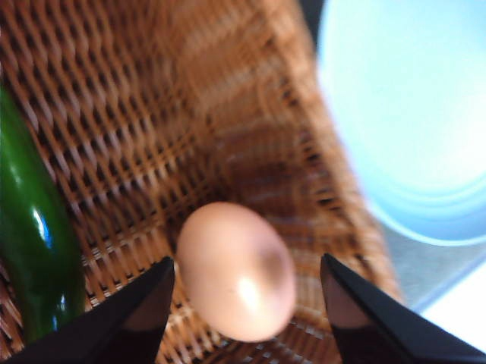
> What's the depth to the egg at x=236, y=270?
approx. 5.0 in
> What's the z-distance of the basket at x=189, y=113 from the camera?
approx. 6.1 in
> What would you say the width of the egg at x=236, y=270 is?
approx. 1.8 in
